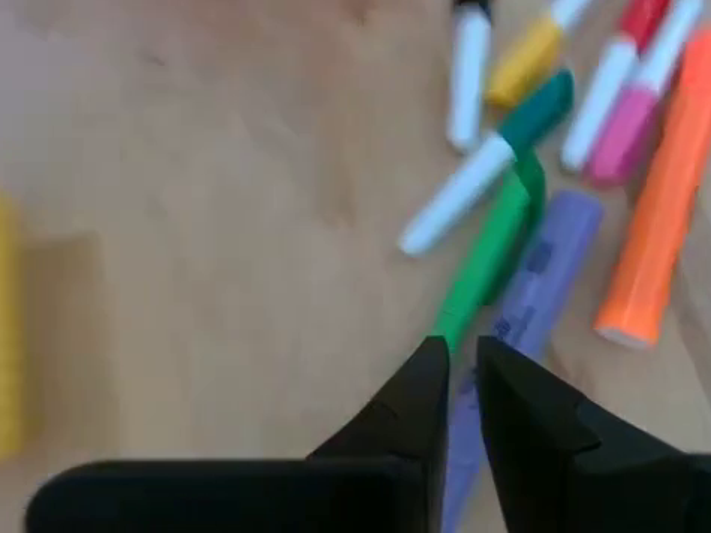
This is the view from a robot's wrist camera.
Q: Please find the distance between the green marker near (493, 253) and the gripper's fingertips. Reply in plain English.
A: Distance from the fingertips to the green marker near (493, 253): 0.057 meters.
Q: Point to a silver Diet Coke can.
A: I don't see a silver Diet Coke can.
